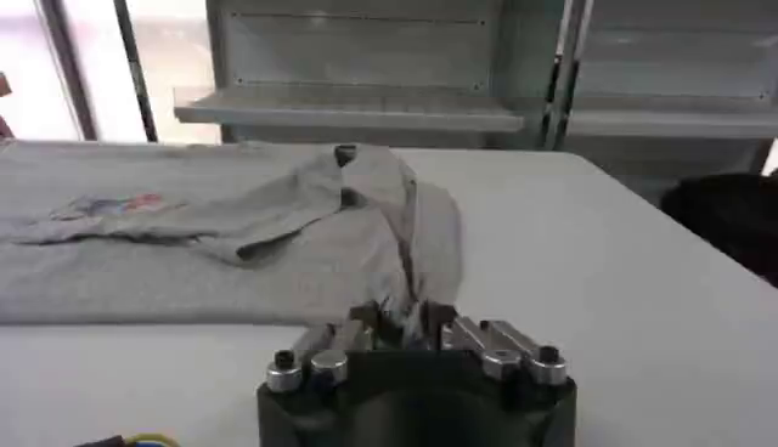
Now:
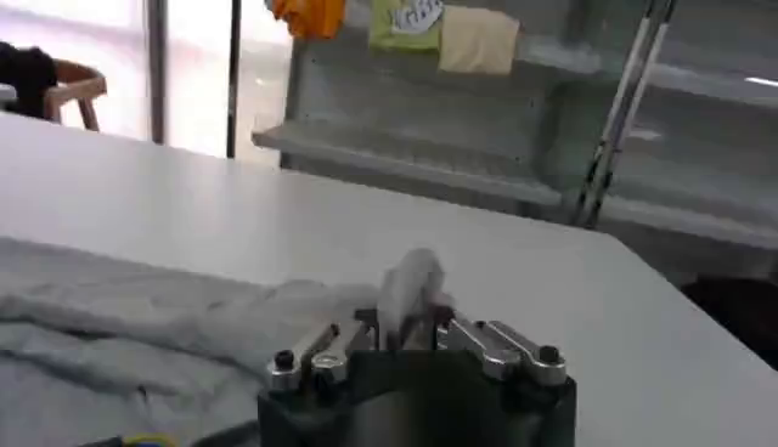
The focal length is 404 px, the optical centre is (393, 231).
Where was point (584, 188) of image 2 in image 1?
[546, 108]
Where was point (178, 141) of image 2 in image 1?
[107, 134]
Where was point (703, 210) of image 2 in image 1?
[676, 109]
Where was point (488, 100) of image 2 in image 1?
[433, 27]
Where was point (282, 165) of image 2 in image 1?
[225, 140]
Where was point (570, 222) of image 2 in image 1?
[536, 146]
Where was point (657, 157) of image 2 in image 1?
[622, 60]
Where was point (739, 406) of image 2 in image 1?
[738, 344]
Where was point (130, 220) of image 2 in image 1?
out of view
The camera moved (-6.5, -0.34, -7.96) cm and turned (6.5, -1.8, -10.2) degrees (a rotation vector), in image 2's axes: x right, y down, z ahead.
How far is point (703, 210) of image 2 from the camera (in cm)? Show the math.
In image 1: (676, 109)
Lens distortion: small
With the camera's turn undone = (676, 109) rotated by (-6.5, 1.8, 10.2) degrees = (703, 208)
Parallax in y = 208 - 210 = -2 px, too small to triangulate
Depth by eye ~ 130.5 cm
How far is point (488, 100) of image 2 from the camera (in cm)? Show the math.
In image 1: (433, 27)
Lens distortion: small
With the camera's turn undone = (433, 27) rotated by (-6.5, 1.8, 10.2) degrees = (474, 91)
Parallax in x = 474 - 488 = -14 px
Pixels from centre = 474 - 393 = 81 px
Depth = (focal length * move right - pixels from centre * move ahead) / parallax = (404 * (-6.5) - 81 * (-7.96)) / (-14) = (-2626 - (-644.76)) / (-14) = -1981.24 / (-14) = 141.5 cm
